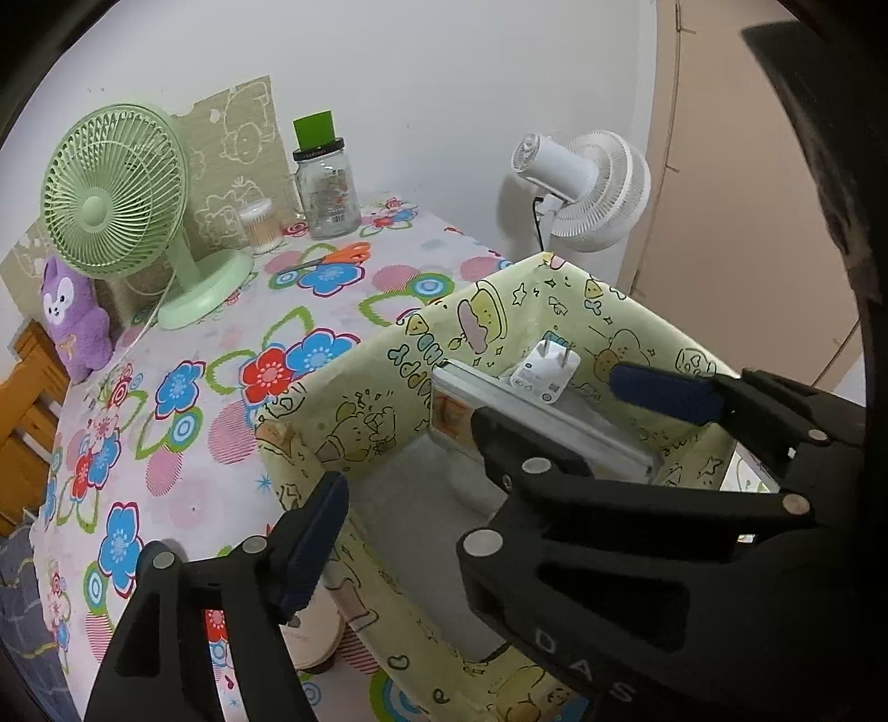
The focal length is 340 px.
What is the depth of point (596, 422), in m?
0.215
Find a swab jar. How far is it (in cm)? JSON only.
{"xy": [261, 224], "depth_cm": 40.8}
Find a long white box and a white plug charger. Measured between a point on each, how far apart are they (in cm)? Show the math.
Long white box: at (533, 410), depth ≈ 15.7 cm
White plug charger: at (547, 374), depth ≈ 18.0 cm
Gap across the image ≈ 2.3 cm
Depth gap = 18.0 − 15.7 = 2.3 cm
Distance = √(gap across the image² + depth gap²) = √(2.3² + 2.3²) = 3.3 cm
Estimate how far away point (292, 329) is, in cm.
31.6
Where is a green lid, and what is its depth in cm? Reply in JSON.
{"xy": [314, 131], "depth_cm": 32.0}
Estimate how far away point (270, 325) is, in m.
0.325
